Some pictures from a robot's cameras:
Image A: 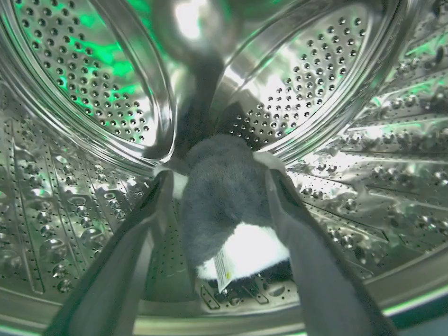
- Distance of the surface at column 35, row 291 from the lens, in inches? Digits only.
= 6.0
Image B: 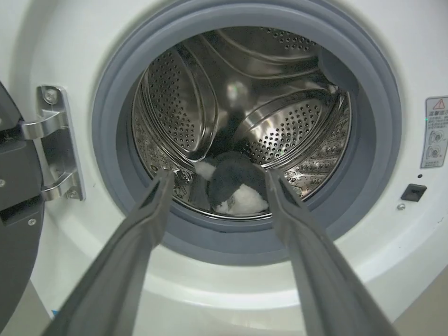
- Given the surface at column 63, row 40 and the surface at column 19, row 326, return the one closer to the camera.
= surface at column 63, row 40
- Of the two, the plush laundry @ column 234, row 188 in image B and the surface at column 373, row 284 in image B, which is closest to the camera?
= surface at column 373, row 284 in image B
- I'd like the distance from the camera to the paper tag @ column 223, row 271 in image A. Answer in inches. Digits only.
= 8.8
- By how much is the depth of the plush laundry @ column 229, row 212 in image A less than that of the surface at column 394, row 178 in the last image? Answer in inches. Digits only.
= 1.4
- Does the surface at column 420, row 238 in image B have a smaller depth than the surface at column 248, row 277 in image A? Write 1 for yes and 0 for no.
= 0
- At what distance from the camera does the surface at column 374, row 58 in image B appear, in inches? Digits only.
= 7.7
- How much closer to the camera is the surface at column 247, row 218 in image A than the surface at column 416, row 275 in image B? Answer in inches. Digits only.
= 3.6
